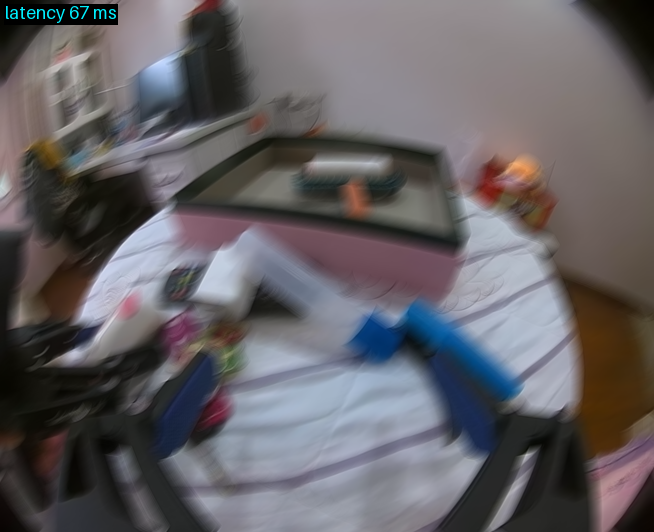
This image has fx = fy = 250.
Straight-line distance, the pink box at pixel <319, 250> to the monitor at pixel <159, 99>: 1510 mm.
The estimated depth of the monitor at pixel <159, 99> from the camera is 905 mm.
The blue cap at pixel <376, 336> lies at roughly 149 mm from the camera.
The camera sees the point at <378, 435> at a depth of 121 mm.
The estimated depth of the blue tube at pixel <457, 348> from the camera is 136 mm.
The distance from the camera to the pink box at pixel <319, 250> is 200 mm.
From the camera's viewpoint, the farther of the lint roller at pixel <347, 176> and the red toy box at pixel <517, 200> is the red toy box.
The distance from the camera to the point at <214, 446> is 116 mm.
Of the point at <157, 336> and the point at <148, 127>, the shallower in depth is the point at <157, 336>.
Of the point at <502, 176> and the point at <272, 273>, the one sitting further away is the point at <502, 176>.
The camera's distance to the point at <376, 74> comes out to 782 mm.
